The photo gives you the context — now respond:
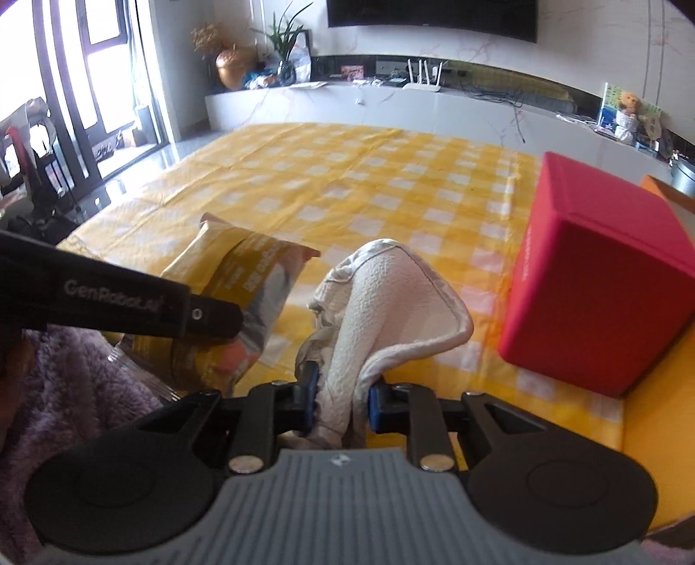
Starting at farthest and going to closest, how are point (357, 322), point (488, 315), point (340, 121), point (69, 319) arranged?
point (340, 121) → point (488, 315) → point (357, 322) → point (69, 319)

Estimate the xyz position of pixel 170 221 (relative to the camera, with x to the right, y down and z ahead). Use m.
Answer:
(-0.234, -0.097, 0.390)

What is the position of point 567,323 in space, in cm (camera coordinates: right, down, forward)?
(14.0, 1.8, 16.8)

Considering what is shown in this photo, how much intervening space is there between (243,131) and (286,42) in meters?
1.59

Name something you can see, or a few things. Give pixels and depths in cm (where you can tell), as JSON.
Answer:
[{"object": "white towel", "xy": [391, 300]}, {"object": "red box", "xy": [604, 278], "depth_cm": 13.7}]

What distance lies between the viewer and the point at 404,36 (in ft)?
4.77

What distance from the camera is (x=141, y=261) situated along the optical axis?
1.077 ft

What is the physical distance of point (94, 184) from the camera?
5.734 feet

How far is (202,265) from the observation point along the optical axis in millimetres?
159

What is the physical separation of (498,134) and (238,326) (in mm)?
1740

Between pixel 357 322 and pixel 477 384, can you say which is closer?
pixel 357 322

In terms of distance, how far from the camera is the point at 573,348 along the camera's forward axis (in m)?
0.18

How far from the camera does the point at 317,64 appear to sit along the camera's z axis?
1817 millimetres

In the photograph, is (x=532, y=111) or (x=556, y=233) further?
(x=532, y=111)

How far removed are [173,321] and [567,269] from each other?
0.641ft

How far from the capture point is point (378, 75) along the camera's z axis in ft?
5.61

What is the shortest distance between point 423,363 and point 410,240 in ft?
0.47

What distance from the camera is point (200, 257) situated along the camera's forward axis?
0.16 m
